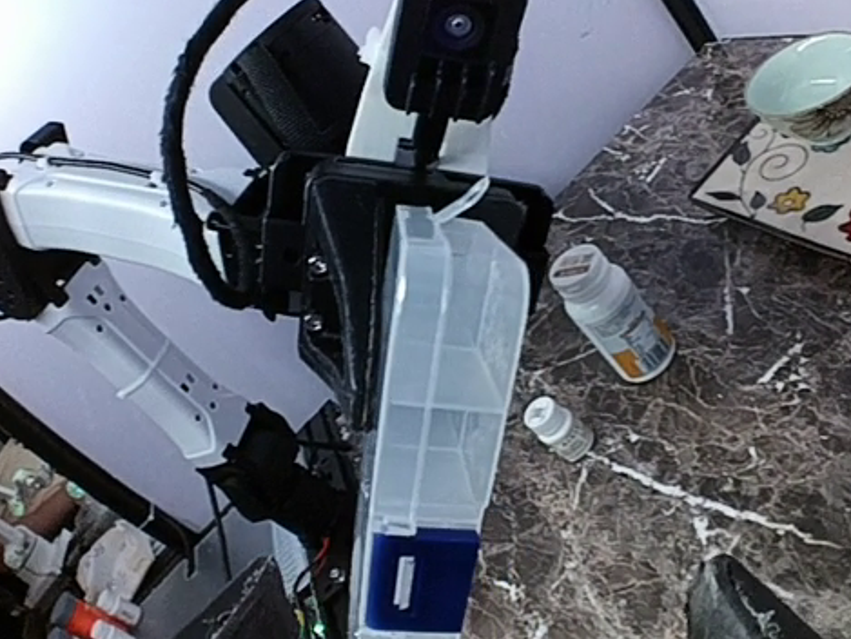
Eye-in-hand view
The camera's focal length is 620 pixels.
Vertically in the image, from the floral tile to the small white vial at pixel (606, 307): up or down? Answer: down
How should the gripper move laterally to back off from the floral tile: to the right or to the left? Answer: left
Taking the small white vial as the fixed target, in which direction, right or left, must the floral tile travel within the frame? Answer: left
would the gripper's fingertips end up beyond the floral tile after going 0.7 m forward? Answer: yes
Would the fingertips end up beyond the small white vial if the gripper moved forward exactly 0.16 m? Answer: no
